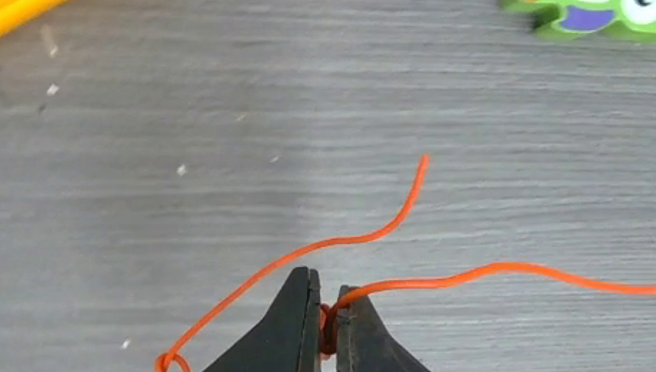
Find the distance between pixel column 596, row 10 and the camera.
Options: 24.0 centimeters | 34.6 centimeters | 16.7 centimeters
24.0 centimeters
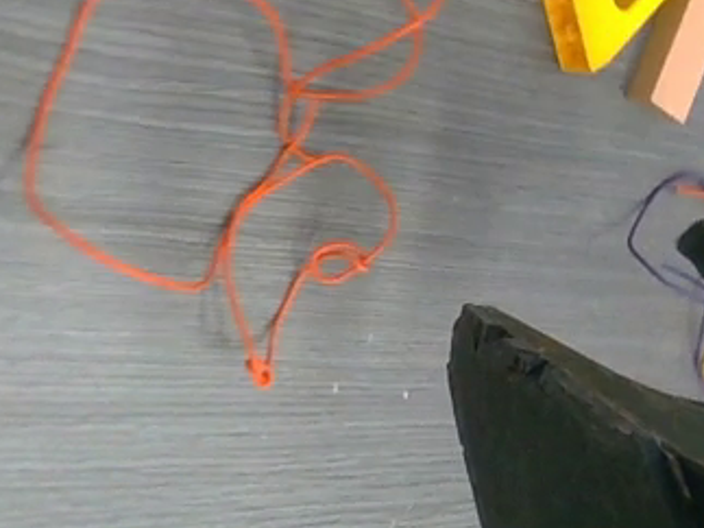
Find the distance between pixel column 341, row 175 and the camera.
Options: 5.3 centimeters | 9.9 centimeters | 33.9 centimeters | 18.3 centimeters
33.9 centimeters
